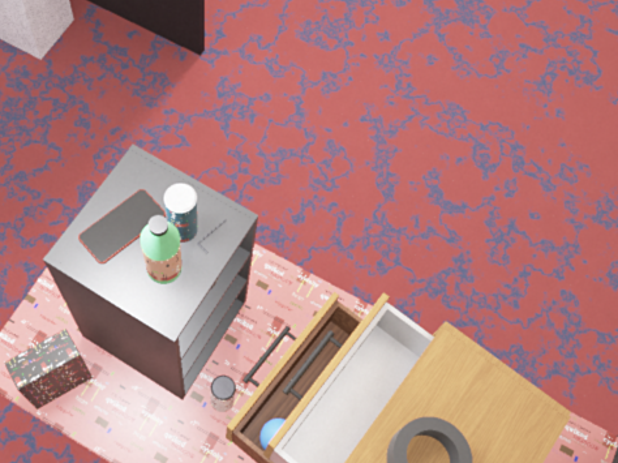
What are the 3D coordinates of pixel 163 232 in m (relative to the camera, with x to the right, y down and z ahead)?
(-0.222, 0.002, 1.195)

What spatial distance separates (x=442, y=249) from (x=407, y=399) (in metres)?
1.653

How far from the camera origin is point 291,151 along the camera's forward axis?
295.1cm

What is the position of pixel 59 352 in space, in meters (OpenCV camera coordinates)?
(-0.503, 0.245, 1.560)

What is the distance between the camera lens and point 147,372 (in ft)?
5.573

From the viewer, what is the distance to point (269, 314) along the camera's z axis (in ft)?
6.094

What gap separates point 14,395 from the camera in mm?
1711

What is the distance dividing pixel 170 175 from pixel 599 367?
1.876 metres

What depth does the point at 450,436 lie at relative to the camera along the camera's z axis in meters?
1.190

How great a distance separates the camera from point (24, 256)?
2665mm

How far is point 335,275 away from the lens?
2774 millimetres

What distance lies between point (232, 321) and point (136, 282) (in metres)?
0.518

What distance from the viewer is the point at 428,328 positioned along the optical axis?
2739mm

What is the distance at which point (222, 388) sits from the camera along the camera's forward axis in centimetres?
164.2

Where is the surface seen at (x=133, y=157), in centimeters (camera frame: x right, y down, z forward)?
(-32.6, -13.8, 144.1)

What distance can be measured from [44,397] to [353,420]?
70.8 cm
